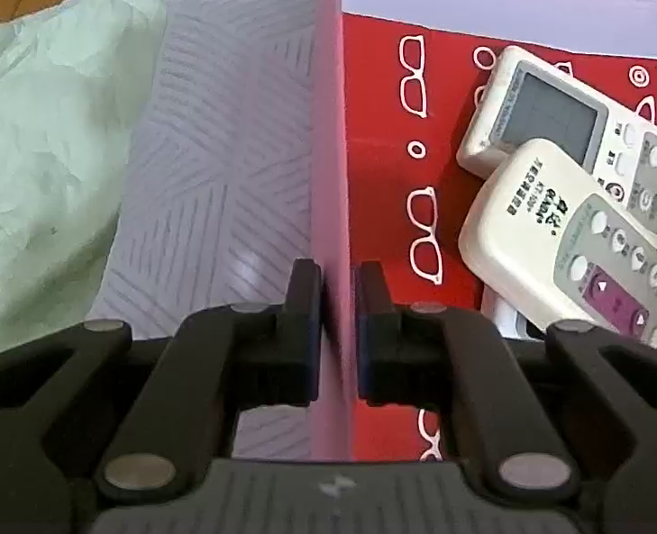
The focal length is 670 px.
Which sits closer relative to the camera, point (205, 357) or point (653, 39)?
point (205, 357)

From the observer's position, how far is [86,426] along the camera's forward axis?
7.9 cm

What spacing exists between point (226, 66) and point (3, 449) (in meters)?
0.229

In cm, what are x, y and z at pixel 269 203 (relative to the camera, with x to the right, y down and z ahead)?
(-2.1, -2.3, 24.2)

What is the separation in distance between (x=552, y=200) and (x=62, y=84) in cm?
57.3

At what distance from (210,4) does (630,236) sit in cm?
20.8

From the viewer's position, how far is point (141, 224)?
23.6 cm

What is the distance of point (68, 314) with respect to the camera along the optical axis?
1.877 ft

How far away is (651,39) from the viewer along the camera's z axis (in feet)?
0.889

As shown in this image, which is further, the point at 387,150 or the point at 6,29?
the point at 6,29

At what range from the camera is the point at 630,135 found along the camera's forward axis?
0.239 meters

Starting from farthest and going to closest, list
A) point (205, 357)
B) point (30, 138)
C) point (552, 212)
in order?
point (30, 138) → point (552, 212) → point (205, 357)

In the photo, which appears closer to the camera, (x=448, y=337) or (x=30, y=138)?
(x=448, y=337)

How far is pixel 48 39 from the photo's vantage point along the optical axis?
64.3cm

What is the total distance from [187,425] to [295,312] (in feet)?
0.119

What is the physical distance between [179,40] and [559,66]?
16.5 cm

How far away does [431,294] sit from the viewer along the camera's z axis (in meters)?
0.218

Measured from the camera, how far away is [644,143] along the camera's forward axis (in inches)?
9.43

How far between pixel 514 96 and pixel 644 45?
0.094 m

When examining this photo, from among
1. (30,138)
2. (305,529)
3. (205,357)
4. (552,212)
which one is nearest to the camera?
(305,529)

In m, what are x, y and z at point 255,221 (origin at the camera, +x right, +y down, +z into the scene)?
(-0.026, -0.016, 0.238)

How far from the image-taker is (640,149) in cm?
23.8

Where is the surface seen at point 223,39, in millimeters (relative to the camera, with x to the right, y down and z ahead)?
(-46, -97, 276)
